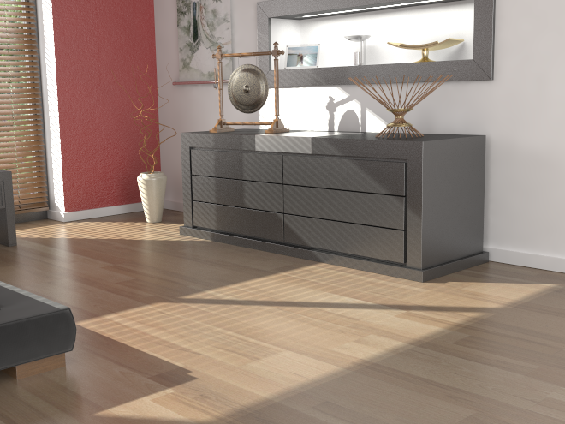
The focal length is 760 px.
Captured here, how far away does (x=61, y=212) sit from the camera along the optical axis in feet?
16.6

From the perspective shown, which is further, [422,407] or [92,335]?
[92,335]

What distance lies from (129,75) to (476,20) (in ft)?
8.62

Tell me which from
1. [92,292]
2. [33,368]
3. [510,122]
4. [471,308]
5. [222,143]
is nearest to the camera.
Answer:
[33,368]

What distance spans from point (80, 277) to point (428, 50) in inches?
82.6

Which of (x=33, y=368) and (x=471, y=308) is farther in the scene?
(x=471, y=308)

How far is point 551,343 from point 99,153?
3554 millimetres

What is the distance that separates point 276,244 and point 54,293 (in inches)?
47.3

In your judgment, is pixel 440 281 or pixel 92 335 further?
pixel 440 281

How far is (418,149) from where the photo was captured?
128 inches

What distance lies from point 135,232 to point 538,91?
245cm

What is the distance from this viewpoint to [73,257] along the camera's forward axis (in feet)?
12.9

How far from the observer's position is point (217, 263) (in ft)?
12.3

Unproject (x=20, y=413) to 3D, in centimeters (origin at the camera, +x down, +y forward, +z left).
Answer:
(53, 199, 69)

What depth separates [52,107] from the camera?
5.00 m

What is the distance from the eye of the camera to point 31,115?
5.03 metres

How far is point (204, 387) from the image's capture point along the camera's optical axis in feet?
7.05

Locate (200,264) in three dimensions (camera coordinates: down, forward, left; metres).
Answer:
(0.26, 3.72, 0.40)

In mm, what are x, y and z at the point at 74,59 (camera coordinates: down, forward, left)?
(-1011, 5000, 1383)

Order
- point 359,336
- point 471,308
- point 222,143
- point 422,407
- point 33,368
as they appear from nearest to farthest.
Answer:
point 422,407, point 33,368, point 359,336, point 471,308, point 222,143

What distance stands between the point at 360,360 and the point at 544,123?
65.3 inches

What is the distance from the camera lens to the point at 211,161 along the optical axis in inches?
168

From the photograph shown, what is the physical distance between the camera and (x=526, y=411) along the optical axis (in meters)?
1.97
